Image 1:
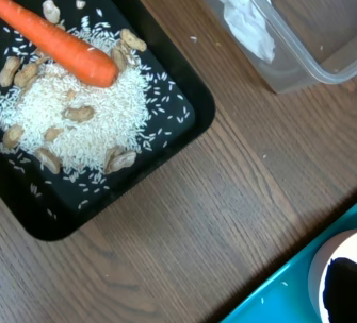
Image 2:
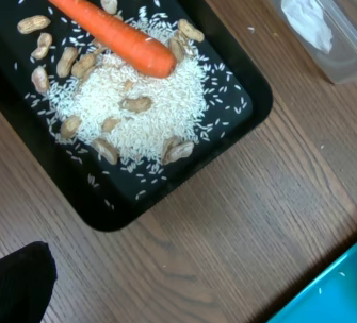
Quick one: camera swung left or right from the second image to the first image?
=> right
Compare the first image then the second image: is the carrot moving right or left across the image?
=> right
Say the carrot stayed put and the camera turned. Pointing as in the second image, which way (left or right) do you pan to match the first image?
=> right
